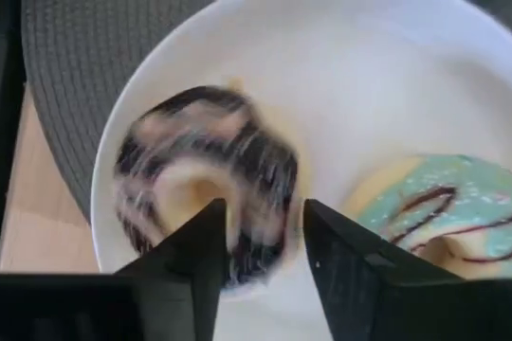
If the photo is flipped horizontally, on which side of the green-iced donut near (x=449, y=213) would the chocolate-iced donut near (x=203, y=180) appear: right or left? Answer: right
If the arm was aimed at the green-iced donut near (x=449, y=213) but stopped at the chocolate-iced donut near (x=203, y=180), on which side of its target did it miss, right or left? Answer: left
